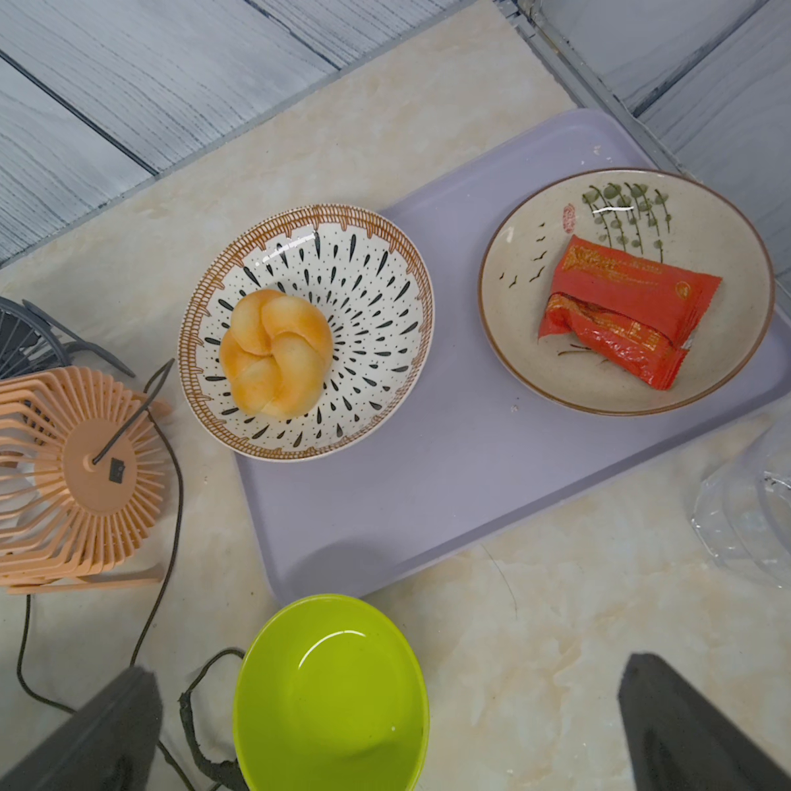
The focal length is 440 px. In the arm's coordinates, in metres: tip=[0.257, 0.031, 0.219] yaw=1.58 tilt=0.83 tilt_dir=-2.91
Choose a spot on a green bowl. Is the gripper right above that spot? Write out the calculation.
Green bowl: at (330, 691)
Where the gripper would land: (446, 619)
Offset right in the picture: about -0.074 m
Offset up in the picture: about -0.040 m
Picture right, in the arm's axes = (cos(yaw), sin(yaw)) = (cos(1.58), sin(1.58)) = (-0.009, 1.000)
Picture up, in the arm's axes = (-sin(yaw), cos(yaw)) = (-1.000, -0.009)
Move = offset right * picture right + offset up * picture up = -0.074 * (-0.009, 1.000) + (-0.040) * (-1.000, -0.009) = (0.041, -0.074) m
New position = tip + move = (0.257, 0.031) + (0.041, -0.074) = (0.298, -0.043) m
Length of the move = sqrt(0.041^2 + (-0.074)^2) = 0.085 m
Lined up (within 0.02 m)? 0.085 >= 0.02, so no
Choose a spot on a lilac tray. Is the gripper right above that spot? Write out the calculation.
Lilac tray: at (426, 494)
Where the gripper would land: (446, 619)
Offset right in the picture: about -0.010 m
Offset up in the picture: about 0.076 m
Picture right, in the arm's axes = (cos(yaw), sin(yaw)) = (cos(1.58), sin(1.58)) = (-0.009, 1.000)
Picture up, in the arm's axes = (-sin(yaw), cos(yaw)) = (-1.000, -0.009)
Move = offset right * picture right + offset up * picture up = -0.010 * (-0.009, 1.000) + 0.076 * (-1.000, -0.009) = (-0.076, -0.011) m
New position = tip + move = (0.257, 0.031) + (-0.076, -0.011) = (0.181, 0.020) m
Length of the move = sqrt((-0.076)^2 + (-0.011)^2) = 0.077 m
Lined up (within 0.02 m)? 0.077 >= 0.02, so no
